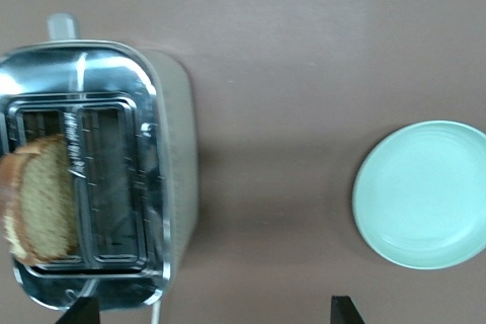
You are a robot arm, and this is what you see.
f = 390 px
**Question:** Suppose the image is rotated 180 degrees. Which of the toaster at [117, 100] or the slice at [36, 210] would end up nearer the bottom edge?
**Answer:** the toaster

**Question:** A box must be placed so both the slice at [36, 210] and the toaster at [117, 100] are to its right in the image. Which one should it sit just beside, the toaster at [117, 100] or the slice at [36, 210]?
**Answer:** the slice

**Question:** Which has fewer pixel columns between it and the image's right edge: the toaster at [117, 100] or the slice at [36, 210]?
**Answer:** the toaster

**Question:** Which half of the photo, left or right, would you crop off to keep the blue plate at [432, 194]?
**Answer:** left

